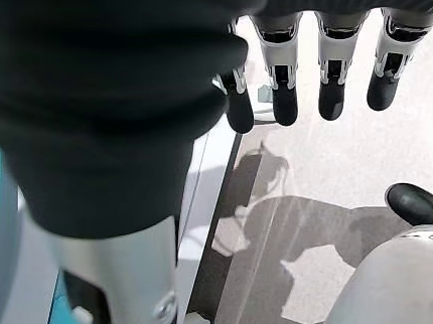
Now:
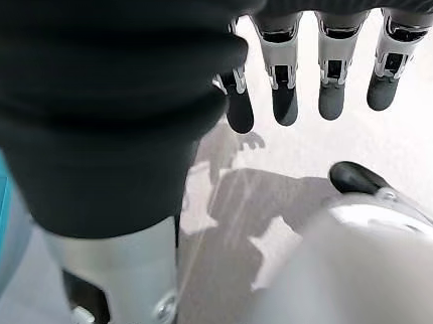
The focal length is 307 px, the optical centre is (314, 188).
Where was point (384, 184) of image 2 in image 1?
out of view
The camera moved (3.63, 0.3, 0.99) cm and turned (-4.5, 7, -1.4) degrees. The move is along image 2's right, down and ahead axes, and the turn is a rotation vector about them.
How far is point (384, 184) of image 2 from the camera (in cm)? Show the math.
Match in image 1: out of view, so can't triangulate
Depth by eye ≈ 57.6 cm
